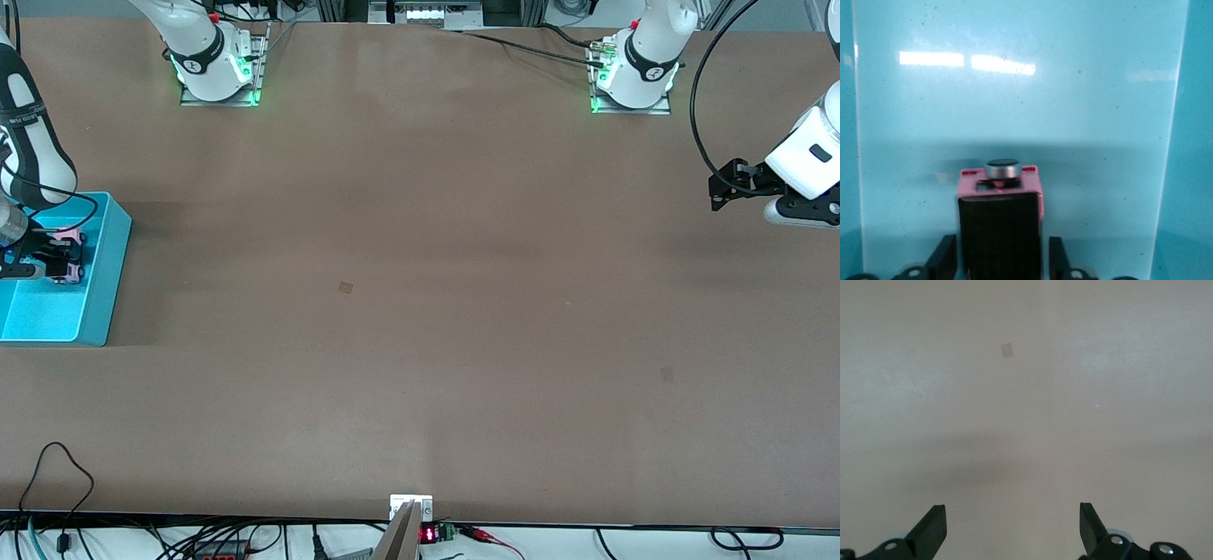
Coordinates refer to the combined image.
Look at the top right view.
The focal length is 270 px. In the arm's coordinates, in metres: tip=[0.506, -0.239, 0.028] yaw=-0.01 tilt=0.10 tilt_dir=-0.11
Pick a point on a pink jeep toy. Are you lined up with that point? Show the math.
Pink jeep toy: pixel (999, 250)
Going straight down, the gripper lands at: (1004, 251)
Error right in the picture ≈ -0.003 m
Error up in the picture ≈ 0.015 m
Picture right, in the arm's axes = (cos(yaw), sin(yaw)) = (cos(-0.01), sin(-0.01)) = (1.000, -0.010)
Picture up, in the arm's axes = (-sin(yaw), cos(yaw)) = (0.010, 1.000)
Move = error right * picture right + error up * picture up = -0.003 * (1.000, -0.010) + 0.015 * (0.010, 1.000) = (-0.003, 0.015) m
Goal = tip + move = (0.506, -0.239) + (-0.003, 0.015) = (0.503, -0.224) m
Length of the move = sqrt((-0.003)^2 + 0.015^2) = 0.015 m
Lined up (within 0.02 m)? 0.015 < 0.02, so yes
